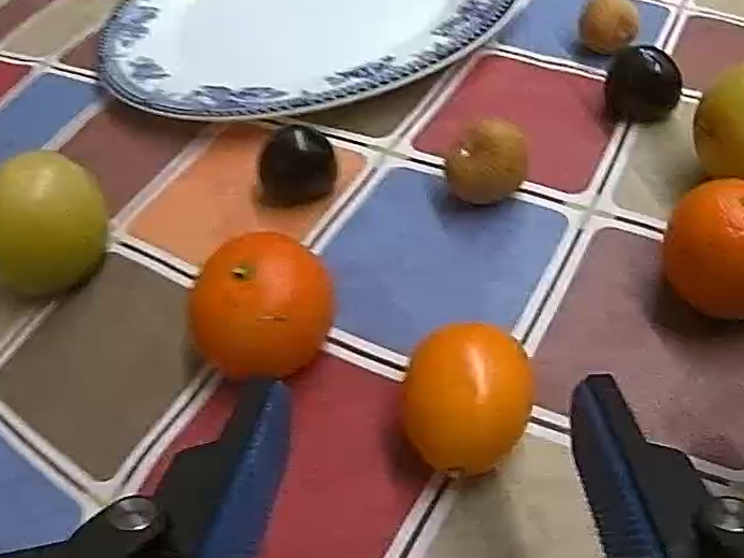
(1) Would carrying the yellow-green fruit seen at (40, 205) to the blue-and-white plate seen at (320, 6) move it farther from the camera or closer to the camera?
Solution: Farther
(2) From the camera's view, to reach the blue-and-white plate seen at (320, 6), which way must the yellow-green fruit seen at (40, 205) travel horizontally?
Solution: Right
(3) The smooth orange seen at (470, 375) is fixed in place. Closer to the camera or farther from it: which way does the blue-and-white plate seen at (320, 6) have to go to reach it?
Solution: Closer
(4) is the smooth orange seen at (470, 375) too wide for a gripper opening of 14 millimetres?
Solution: Yep
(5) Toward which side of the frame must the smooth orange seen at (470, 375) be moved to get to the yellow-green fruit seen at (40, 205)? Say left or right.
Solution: Left
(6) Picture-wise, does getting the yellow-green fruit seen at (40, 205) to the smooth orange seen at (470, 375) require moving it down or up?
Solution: Down
